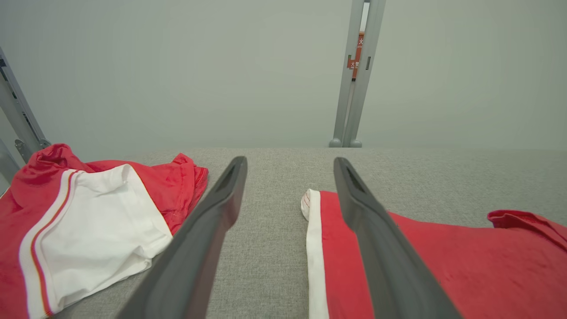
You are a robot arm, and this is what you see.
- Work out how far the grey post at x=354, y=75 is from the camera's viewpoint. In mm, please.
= 623
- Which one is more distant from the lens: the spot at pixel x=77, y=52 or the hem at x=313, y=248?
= spot at pixel x=77, y=52
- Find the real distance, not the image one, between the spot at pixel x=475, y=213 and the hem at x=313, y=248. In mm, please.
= 219
